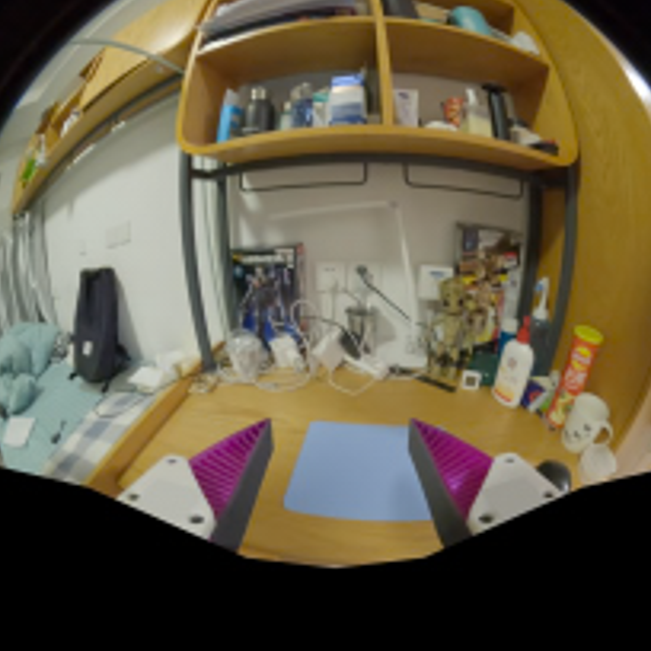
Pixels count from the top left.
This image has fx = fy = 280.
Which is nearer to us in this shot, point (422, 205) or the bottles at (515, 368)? The bottles at (515, 368).
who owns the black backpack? i can't tell who owns the backpack from the photo.
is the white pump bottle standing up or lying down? the white pump bottle is standing upright.
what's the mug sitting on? a wooden desk
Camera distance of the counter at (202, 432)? ~19.6 in.
